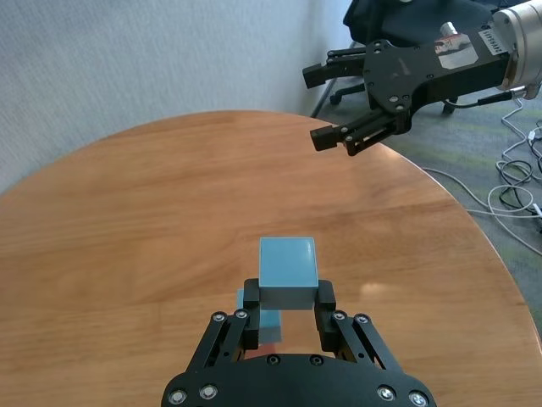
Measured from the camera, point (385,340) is 26.5 centimeters away.
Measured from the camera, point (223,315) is 14.8 centimeters away.
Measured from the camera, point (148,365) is 26.8 centimeters away.
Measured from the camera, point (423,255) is 31.2 centimeters away.
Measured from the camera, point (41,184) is 42.9 centimeters away.
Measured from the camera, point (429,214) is 34.4 centimeters away.
